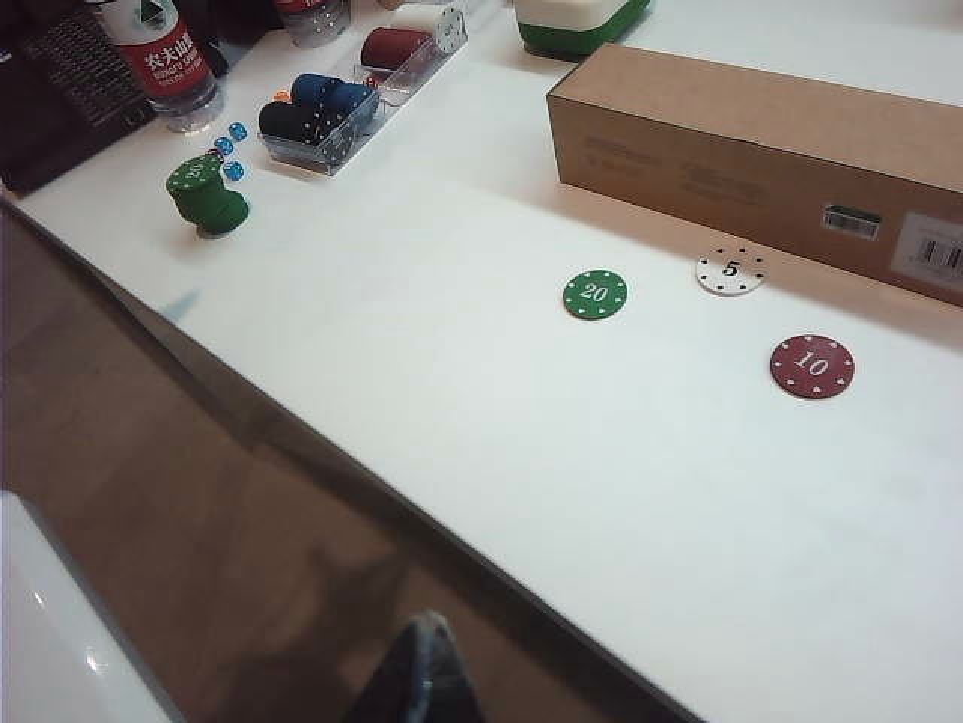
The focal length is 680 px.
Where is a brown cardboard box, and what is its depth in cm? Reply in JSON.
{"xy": [753, 143], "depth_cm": 36.4}
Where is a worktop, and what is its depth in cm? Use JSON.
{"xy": [497, 408], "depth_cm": 38.0}
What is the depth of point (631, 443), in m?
0.348
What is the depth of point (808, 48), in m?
0.511
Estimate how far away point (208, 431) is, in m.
1.371
